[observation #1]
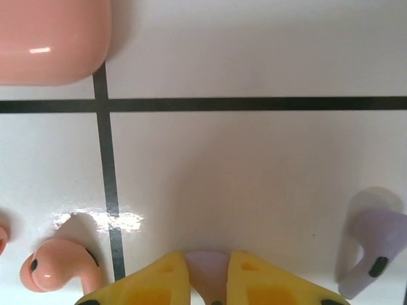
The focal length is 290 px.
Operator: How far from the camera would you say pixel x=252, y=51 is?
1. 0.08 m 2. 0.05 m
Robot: 1.
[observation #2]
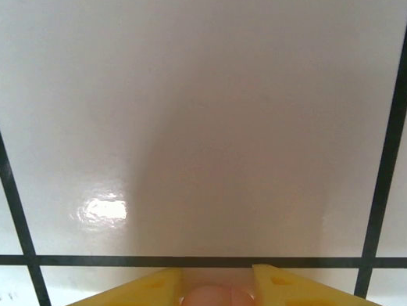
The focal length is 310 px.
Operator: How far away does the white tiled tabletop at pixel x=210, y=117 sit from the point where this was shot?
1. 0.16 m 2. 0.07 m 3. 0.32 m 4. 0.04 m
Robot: 2.
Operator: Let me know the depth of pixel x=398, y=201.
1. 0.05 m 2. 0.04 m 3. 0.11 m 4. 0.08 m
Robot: 4.
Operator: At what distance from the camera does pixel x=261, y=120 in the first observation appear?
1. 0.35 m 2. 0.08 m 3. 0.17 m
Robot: 2.
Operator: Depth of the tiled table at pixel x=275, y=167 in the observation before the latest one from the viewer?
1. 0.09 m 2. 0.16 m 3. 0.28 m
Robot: 1.
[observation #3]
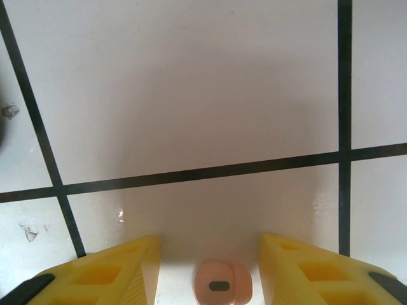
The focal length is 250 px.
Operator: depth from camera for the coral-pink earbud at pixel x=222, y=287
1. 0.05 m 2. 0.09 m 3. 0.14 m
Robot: 2.
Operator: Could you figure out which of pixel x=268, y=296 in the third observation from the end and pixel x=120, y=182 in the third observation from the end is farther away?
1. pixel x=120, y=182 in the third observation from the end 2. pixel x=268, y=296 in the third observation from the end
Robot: 1.
